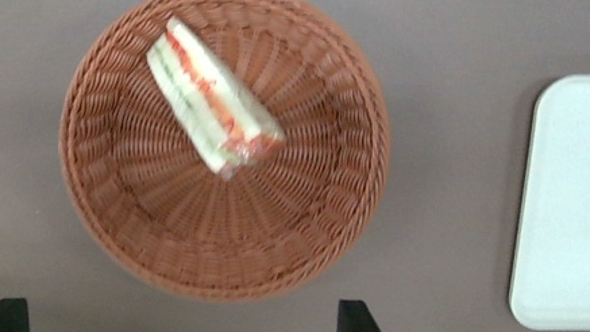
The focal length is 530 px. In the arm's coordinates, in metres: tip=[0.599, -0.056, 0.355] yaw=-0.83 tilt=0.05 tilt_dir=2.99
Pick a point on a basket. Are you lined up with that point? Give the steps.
Basket: pixel (115, 213)
Spot straight below the gripper: (220, 149)
Error right in the picture ≈ -0.107 m
Error up in the picture ≈ -0.086 m
Picture right, in the arm's axes = (cos(yaw), sin(yaw)) = (cos(-0.83), sin(-0.83)) = (0.675, -0.738)
Picture up, in the arm's axes = (-sin(yaw), cos(yaw)) = (0.738, 0.675)
Move = error right * picture right + error up * picture up = -0.107 * (0.675, -0.738) + (-0.086) * (0.738, 0.675) = (-0.136, 0.021) m
Goal = tip + move = (0.599, -0.056) + (-0.136, 0.021) = (0.463, -0.035) m
Length of the move = sqrt((-0.136)^2 + 0.021^2) = 0.138 m
Lined up (within 0.02 m)? 0.138 >= 0.02, so no
